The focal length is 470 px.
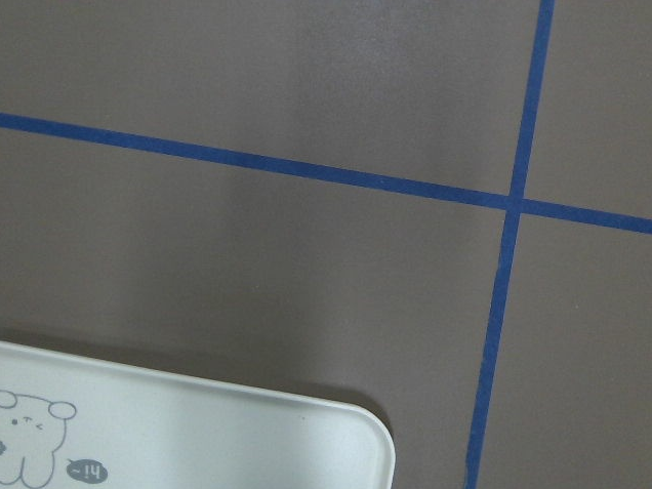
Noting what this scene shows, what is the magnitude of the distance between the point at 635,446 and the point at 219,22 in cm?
41.1

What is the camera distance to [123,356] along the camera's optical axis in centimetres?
32.7

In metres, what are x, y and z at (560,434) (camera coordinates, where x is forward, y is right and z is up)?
(0.326, 0.162, -0.131)

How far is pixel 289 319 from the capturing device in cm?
32.7

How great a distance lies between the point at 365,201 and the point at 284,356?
121 millimetres

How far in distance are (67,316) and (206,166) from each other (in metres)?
0.142

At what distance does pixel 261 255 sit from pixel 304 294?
0.040m

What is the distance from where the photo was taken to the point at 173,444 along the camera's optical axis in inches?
12.74

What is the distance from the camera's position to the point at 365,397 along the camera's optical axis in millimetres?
327

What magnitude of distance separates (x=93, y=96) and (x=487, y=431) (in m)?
0.358

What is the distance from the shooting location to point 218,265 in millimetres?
328

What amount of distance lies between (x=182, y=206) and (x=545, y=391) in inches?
11.07

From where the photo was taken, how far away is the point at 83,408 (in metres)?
0.323

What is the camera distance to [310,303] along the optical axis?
0.327 meters

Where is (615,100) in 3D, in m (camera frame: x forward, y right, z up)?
(0.326, 0.200, 0.099)

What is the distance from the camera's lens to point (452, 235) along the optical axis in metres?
0.327

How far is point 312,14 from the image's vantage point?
12.88 inches

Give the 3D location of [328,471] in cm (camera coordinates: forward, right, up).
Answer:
(32.3, 0.2, -15.5)
